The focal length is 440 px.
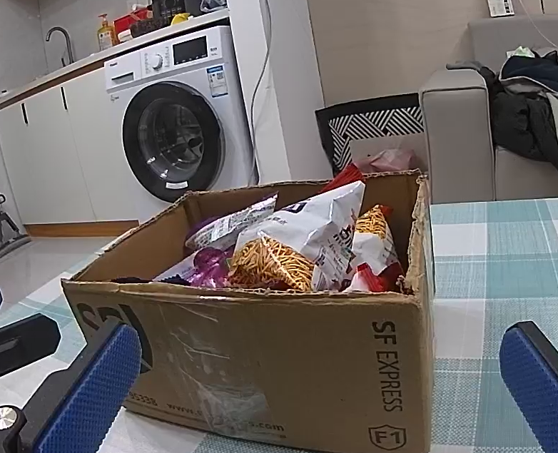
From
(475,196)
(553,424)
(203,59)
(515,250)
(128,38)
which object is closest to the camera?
(553,424)

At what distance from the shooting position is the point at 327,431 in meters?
0.205

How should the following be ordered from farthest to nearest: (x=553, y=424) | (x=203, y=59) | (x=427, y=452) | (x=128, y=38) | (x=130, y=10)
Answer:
(x=130, y=10), (x=128, y=38), (x=203, y=59), (x=427, y=452), (x=553, y=424)

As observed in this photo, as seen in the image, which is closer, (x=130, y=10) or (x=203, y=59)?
(x=203, y=59)

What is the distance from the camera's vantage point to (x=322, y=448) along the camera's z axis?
8.40 inches

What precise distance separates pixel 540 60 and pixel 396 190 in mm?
1595

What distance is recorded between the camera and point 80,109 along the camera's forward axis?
203.1cm

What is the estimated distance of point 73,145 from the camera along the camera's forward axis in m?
2.139

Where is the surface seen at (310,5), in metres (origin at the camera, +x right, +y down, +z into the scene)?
(0.143, -1.146, 2.069)

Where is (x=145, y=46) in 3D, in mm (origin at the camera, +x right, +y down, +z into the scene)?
(-612, -797, 1786)

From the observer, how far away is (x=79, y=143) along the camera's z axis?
211.6 cm

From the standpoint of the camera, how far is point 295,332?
0.183 m

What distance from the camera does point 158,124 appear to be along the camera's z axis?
1.859 meters

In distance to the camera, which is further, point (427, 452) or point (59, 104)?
point (59, 104)

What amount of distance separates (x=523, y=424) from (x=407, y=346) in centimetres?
10.7

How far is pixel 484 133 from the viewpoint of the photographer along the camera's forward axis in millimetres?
1234

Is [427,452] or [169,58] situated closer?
[427,452]

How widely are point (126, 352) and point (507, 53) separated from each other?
2010mm

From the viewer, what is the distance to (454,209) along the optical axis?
0.504 meters

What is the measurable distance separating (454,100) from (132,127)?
132.9 centimetres

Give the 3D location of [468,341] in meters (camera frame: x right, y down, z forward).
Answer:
(0.131, 0.082, 0.279)

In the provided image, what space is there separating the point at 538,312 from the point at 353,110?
2012 millimetres

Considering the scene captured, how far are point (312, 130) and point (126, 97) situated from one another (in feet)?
2.909
